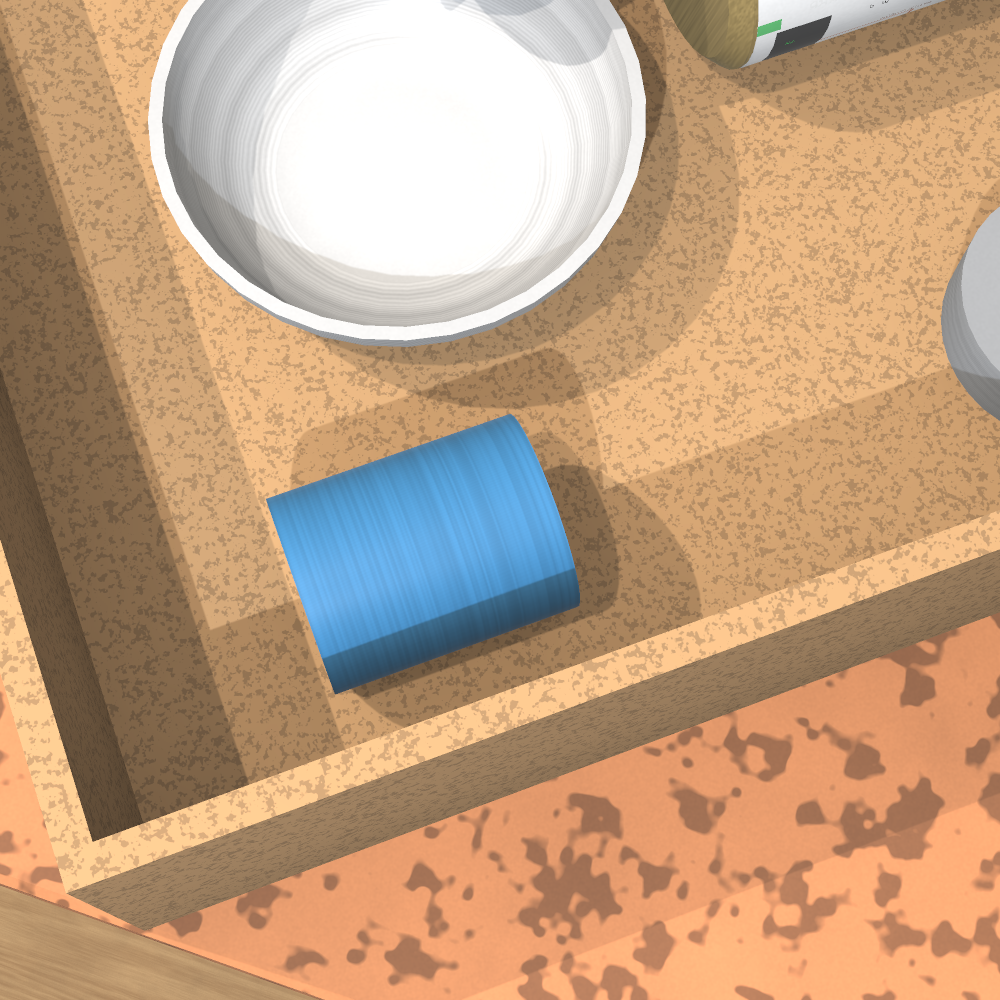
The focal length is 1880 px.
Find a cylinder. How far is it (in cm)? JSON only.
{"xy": [426, 552], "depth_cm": 36.1}
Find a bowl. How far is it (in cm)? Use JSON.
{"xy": [396, 155], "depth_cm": 42.8}
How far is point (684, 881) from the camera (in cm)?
38.6
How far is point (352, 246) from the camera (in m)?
0.421
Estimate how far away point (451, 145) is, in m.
0.429
